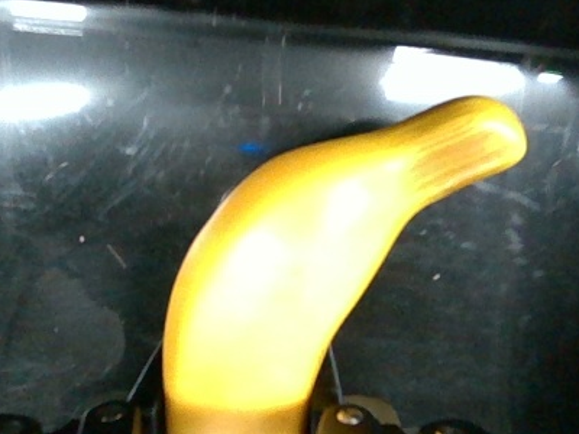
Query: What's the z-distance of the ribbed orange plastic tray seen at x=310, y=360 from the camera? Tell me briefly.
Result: I can't see the ribbed orange plastic tray here.
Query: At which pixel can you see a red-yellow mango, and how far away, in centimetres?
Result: I can't spot any red-yellow mango.
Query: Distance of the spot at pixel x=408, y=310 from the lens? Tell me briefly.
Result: Looks like 16.8 centimeters.
